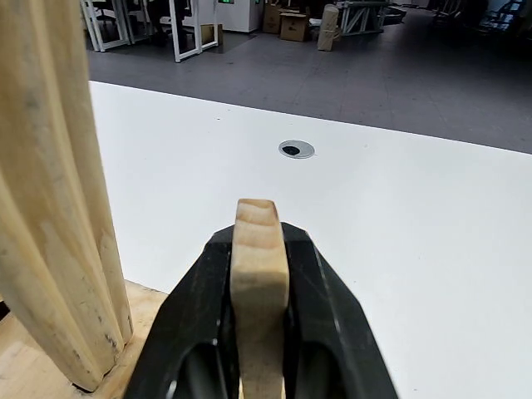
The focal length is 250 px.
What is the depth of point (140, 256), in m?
0.245
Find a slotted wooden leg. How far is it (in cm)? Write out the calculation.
Pixel: (259, 265)
Opposite edges: (231, 299), (288, 299)
Apparent size = 288 - 231 = 57 px
Actual size: about 1.3 cm
Distance = focal length * actual size / apparent size = 250 * 1.3 / 57 = 5.7 cm
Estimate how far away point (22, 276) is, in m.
0.075
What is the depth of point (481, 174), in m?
0.376
